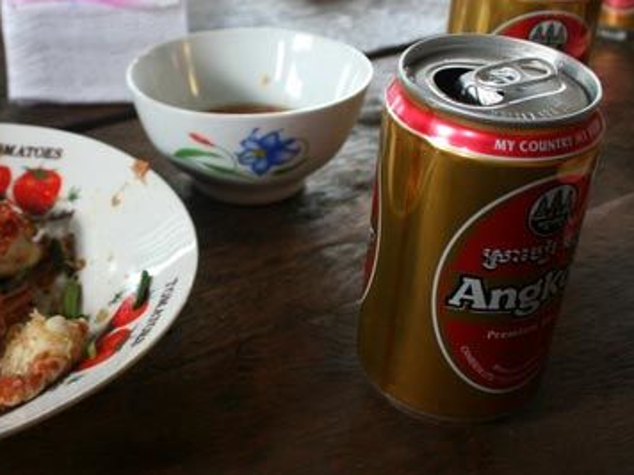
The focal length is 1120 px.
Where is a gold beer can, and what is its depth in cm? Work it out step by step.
Position in the image: (476, 221)
Edge pixels: (437, 417), (508, 40)
Span in pixels = √((508 − 437)² + (417 − 40)²) = 384 px
Physical span ≈ 12.2 cm
Distance from the camera = focal length × physical span ÷ span in pixels = 1120 × 12.2 ÷ 384 = 35.6 cm
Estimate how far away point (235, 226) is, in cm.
48.5
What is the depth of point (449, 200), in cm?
34.4
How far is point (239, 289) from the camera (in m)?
0.448
